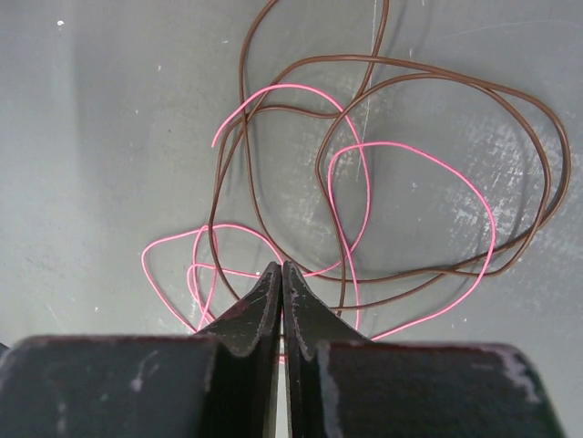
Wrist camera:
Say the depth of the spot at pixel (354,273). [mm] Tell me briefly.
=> The depth of the spot at pixel (354,273) is 180 mm.
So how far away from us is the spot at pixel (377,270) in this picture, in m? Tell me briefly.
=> The spot at pixel (377,270) appears at a camera distance of 0.176 m.
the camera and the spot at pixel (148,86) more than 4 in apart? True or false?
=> true
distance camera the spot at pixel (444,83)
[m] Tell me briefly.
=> In camera coordinates, the spot at pixel (444,83) has a depth of 0.139 m.
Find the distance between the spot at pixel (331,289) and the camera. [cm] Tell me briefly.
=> Measured from the camera, the spot at pixel (331,289) is 18.8 cm away.
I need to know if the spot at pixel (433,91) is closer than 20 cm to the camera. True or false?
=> true
